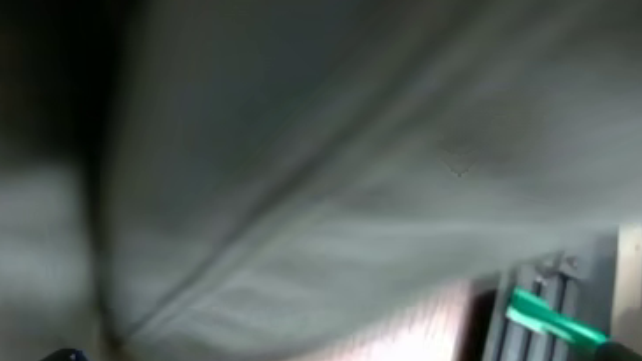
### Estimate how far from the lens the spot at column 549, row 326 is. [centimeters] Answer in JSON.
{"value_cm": 38.2}

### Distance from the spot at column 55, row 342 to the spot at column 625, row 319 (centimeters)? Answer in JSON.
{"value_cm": 145.7}

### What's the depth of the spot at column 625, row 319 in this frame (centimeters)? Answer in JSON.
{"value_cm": 141.9}

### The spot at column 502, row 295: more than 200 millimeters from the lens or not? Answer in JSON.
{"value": true}

